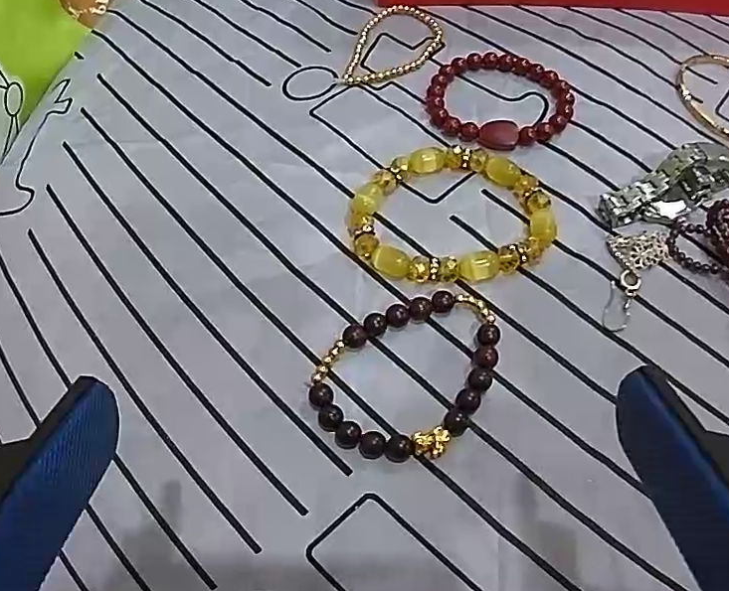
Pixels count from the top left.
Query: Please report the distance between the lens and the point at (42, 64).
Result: 30.7 centimeters
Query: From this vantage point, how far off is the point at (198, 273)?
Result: 22.8 centimeters
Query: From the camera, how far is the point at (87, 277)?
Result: 23.1 centimeters
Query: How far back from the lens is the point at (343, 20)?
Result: 30.2 centimeters
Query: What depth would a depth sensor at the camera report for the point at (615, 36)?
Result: 27.0 centimeters
